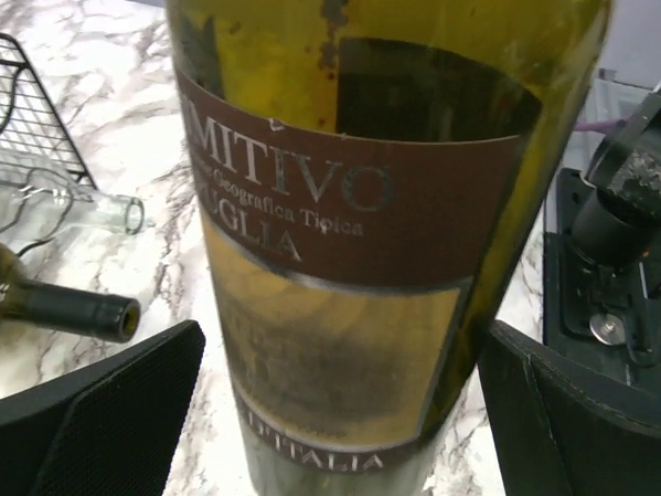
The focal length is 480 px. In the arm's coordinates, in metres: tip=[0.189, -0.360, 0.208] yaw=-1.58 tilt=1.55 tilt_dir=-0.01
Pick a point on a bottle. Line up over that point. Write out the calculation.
Bottle: pixel (381, 111)
Where the gripper would land: (324, 492)
Error right in the picture ~ 0.002 m
Error up in the picture ~ -0.023 m, ignoring height (the point only appears above the landing spot because of the viewpoint)
Picture right, in the arm's axes = (cos(yaw), sin(yaw)) = (cos(-1.58), sin(-1.58)) = (-0.009, -1.000)
Picture up, in the arm's axes = (-sin(yaw), cos(yaw)) = (1.000, -0.009)
Move = error right * picture right + error up * picture up = 0.002 * (-0.009, -1.000) + (-0.023) * (1.000, -0.009) = (-0.023, -0.002) m
Target = tip + move = (0.189, -0.360) + (-0.023, -0.002) = (0.166, -0.362) m
Distance to move = sqrt((-0.023)**2 + (-0.002)**2) = 0.023 m
Already lined up (within 0.02 m)? 0.023 >= 0.02, so no
